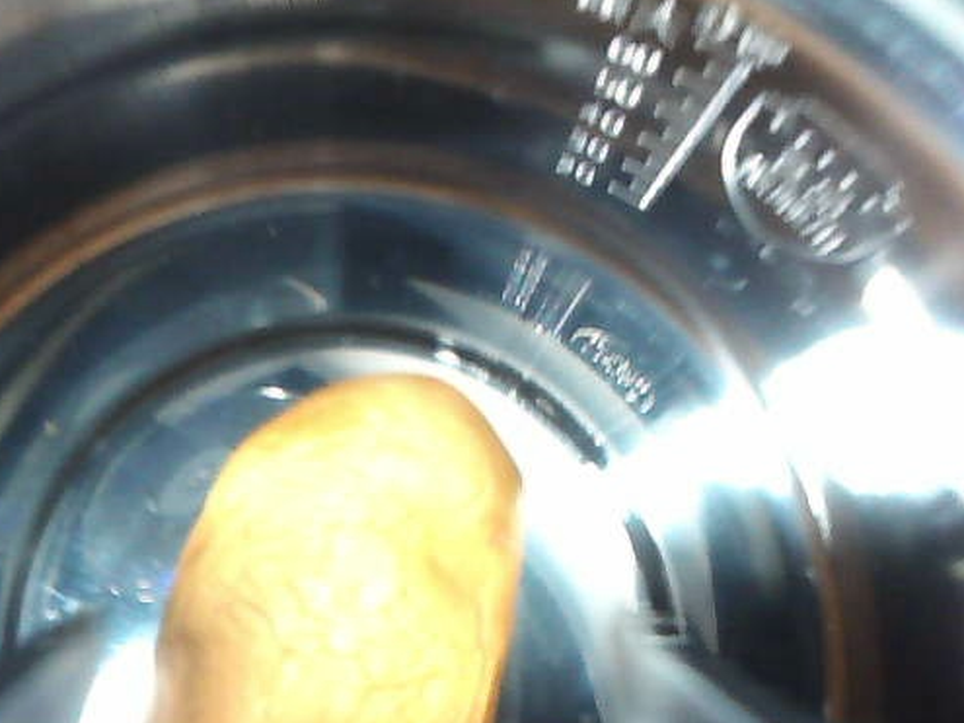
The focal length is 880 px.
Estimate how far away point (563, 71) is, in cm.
13.0
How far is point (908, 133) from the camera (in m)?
0.11
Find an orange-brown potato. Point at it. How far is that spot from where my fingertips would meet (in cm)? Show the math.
Where the fingertips would meet: pixel (359, 628), depth: about 13.4 cm
Orange-brown potato: pixel (345, 599), depth: about 10.5 cm
Forward = object depth - fingertip depth = 10.5 - 13.4 = -2.9 cm
Right of the fingertips: about -0.2 cm
Down from the fingertips: about -0.9 cm
Total distance = sqrt(forward^2 + right^2 + down^2) = sqrt((-2.9)^2 + (-0.2)^2 + (-0.9)^2) = 3.0 cm
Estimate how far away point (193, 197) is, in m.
0.16
